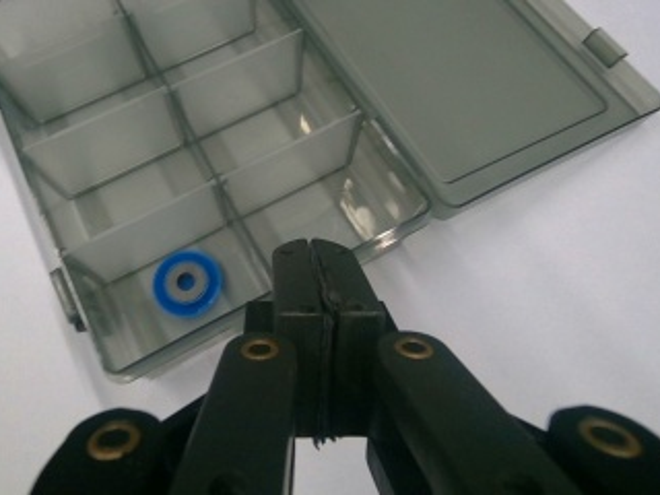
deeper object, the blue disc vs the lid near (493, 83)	lid
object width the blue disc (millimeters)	29
